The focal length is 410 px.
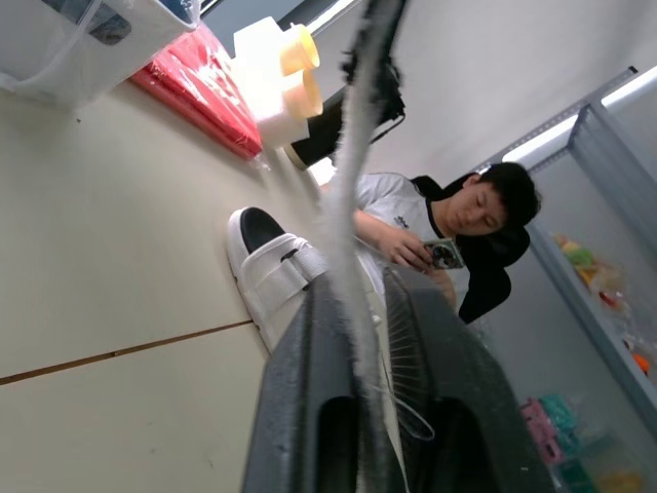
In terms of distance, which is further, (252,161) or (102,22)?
(252,161)

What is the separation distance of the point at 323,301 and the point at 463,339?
2.5cm

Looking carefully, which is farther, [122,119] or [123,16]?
[122,119]

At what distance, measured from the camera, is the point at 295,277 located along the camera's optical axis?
0.981ft

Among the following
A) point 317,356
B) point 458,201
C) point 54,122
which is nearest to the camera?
point 317,356

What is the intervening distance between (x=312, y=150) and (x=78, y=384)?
515mm

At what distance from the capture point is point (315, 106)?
0.534m

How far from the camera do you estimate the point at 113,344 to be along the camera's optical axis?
192 millimetres

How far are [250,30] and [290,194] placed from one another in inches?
8.98

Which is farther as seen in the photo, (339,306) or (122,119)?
(122,119)

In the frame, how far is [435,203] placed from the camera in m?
1.161

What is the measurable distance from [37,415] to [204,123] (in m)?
0.302

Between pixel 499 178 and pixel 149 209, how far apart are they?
0.964 meters

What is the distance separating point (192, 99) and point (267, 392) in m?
0.360

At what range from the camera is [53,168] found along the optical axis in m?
0.215

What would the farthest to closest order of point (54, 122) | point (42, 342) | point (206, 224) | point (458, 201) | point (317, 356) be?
1. point (458, 201)
2. point (206, 224)
3. point (54, 122)
4. point (42, 342)
5. point (317, 356)

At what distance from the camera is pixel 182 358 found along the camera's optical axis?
22.5 centimetres

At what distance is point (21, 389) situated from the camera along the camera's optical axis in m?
0.148

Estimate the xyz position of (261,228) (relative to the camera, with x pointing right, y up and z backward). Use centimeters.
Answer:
(-5.7, 1.6, -34.2)

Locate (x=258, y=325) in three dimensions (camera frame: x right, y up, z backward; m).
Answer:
(-0.053, -0.058, -0.302)

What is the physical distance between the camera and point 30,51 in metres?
0.196

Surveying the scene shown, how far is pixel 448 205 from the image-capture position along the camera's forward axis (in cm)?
112.2

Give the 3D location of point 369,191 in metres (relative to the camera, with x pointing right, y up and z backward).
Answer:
(0.110, 0.153, -1.121)
